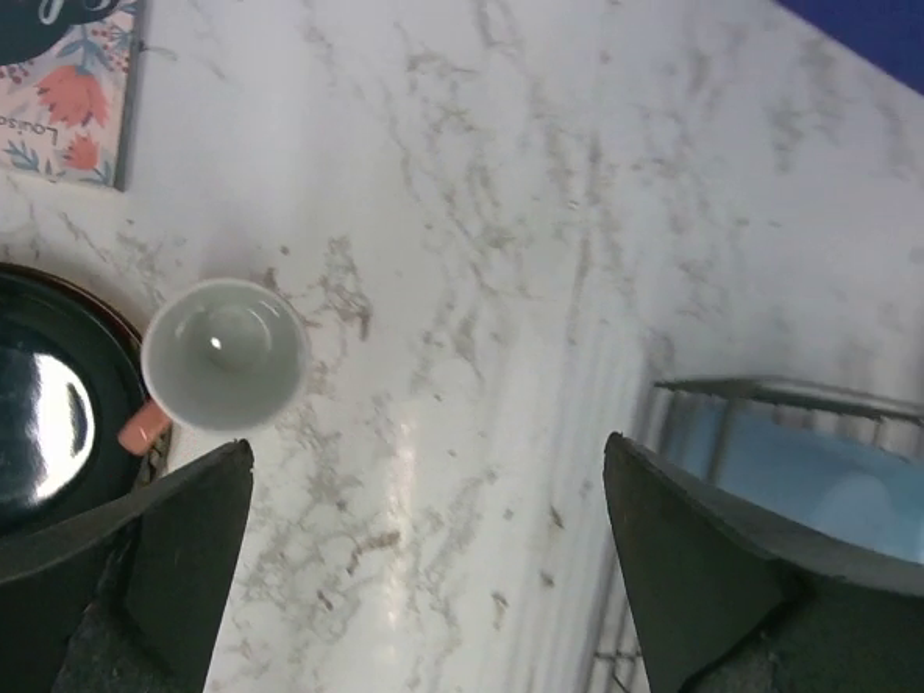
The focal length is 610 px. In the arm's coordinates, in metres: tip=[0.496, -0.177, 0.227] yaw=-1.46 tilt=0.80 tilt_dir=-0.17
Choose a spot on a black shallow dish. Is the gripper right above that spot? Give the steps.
Black shallow dish: at (35, 386)
Going straight down, the gripper lands at: (328, 367)
Gap right in the image: about -0.147 m
Gap up in the image: about -0.004 m
Image right, in the arm's axes = (cos(yaw), sin(yaw)) = (cos(-1.46), sin(-1.46)) = (0.111, -0.994)
Image up, in the arm's axes = (-sin(yaw), cos(yaw)) = (0.994, 0.111)
Move = gap right * image right + gap up * image up = -0.147 * (0.111, -0.994) + (-0.004) * (0.994, 0.111) = (-0.020, 0.146) m
Goal = tip + move = (0.496, -0.177) + (-0.020, 0.146) = (0.476, -0.031) m
Distance to move = sqrt((-0.020)^2 + 0.146^2) = 0.147 m
Lined up (within 0.02 m)? 0.147 >= 0.02, so no
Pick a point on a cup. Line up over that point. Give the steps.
Cup: at (225, 351)
Going straight down, the gripper lands at: (328, 367)
Gap right in the image: about -0.055 m
Gap up in the image: about 0.012 m
Image right, in the arm's axes = (cos(yaw), sin(yaw)) = (cos(-1.46), sin(-1.46)) = (0.111, -0.994)
Image up, in the arm's axes = (-sin(yaw), cos(yaw)) = (0.994, 0.111)
Move = gap right * image right + gap up * image up = -0.055 * (0.111, -0.994) + 0.012 * (0.994, 0.111) = (0.006, 0.056) m
Goal = tip + move = (0.496, -0.177) + (0.006, 0.056) = (0.502, -0.121) m
Distance to move = sqrt(0.006^2 + 0.056^2) = 0.056 m
Lined up already (within 0.02 m)? 0.056 >= 0.02, so no
